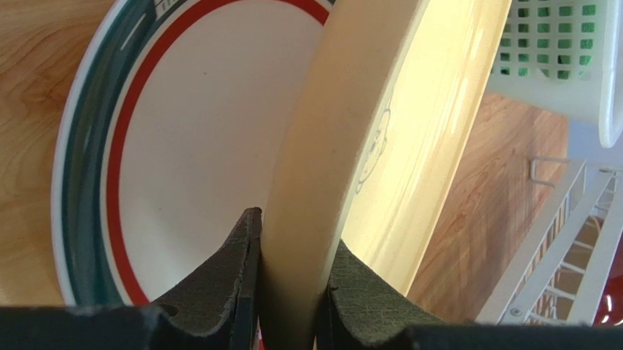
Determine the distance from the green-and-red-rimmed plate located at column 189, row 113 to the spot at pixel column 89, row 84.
They're about 5.4 cm apart.

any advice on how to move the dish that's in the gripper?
keep a steady grip on its rim and move it slowly so it doesn't slip or knock into anything nearby.

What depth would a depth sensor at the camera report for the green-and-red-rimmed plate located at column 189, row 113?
I'd estimate 17.4 cm.

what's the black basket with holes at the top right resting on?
the basket with holes there is white, not black, and it looks like it's on the wooden surface.

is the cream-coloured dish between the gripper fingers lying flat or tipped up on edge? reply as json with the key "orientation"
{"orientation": "tipped up on edge"}

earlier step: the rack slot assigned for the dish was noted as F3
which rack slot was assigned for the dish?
slot F3

